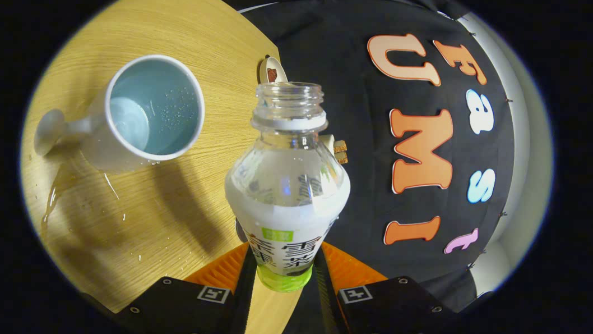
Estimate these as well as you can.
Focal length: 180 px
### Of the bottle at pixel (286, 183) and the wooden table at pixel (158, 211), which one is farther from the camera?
the wooden table

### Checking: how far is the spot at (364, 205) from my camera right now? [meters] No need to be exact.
0.72 m

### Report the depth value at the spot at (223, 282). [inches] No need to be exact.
3 in

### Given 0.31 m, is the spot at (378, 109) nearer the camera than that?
no

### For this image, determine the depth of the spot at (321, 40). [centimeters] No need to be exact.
62 cm

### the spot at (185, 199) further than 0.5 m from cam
no

